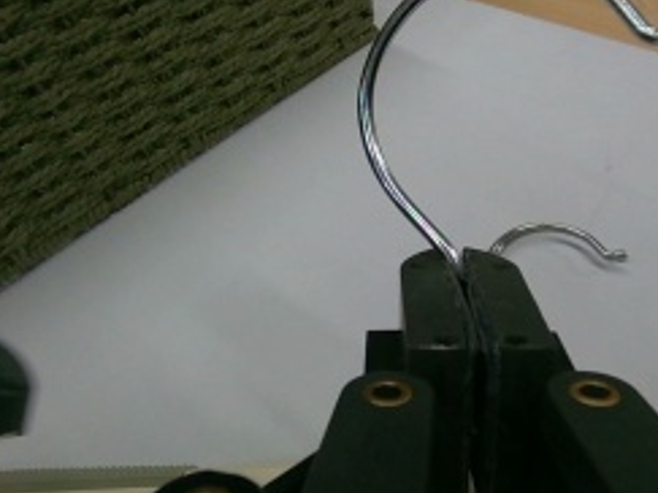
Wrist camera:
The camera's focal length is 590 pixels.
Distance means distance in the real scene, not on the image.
The distance of point (461,375) from point (1,480) is about 0.188 m.
A straight line from point (383,423) to point (96,199) would be 0.256 m long.
Point (410,69) lies at roughly 0.338 m from the camera.
Along the camera's viewing axis, point (96,199) is 0.293 m out.
Point (383,423) appears at a camera distance of 0.068 m.
From the lens, point (217,9) is about 0.289 m away.
